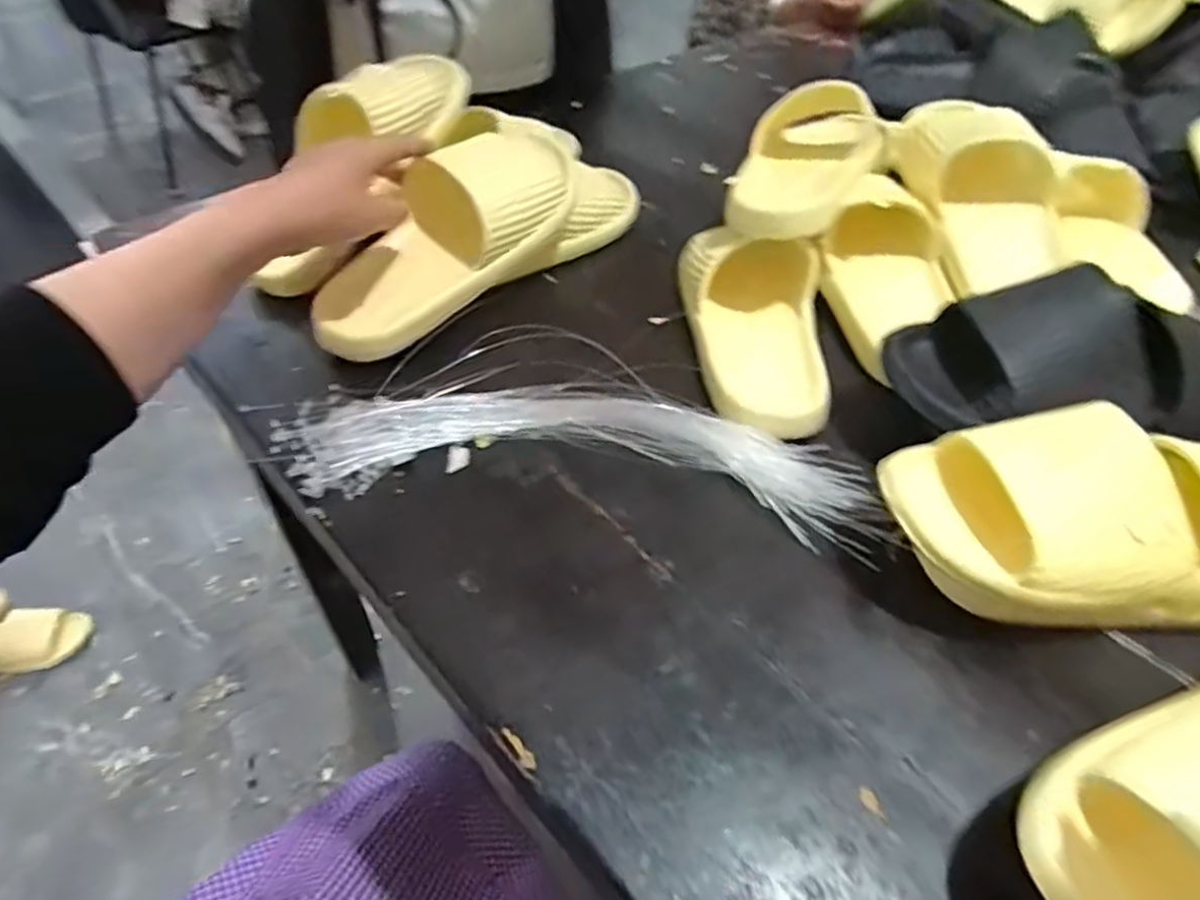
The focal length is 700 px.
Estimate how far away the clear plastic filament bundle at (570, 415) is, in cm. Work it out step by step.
Opposite edges: (273, 427), (875, 494)
Physical span ~ 39.1 cm
Apparent span = sqrt((875 - 273)**2 + (494 - 427)**2) = 606 px
Distance = focal length * physical span / apparent span = 700 * 39.1 / 606 = 45.2 cm
